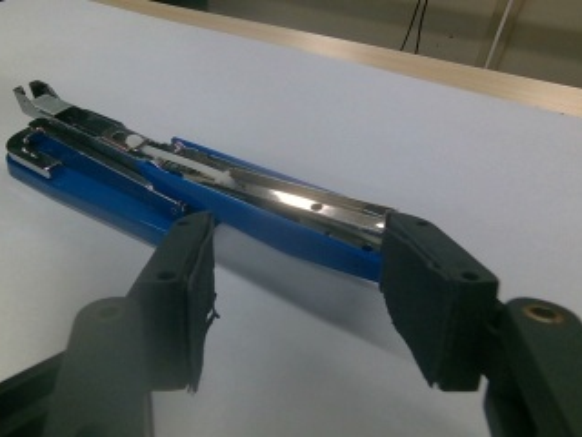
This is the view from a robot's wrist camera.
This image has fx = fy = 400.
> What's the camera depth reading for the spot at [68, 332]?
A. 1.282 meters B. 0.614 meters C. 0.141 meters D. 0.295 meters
C
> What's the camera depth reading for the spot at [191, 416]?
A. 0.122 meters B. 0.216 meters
A
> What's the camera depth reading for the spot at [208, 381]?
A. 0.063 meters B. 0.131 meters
B
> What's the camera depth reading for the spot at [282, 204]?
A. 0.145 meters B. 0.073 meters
A
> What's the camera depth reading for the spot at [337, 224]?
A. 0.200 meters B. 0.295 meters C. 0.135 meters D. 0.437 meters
C
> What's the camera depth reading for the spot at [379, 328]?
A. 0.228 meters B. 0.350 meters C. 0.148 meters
C
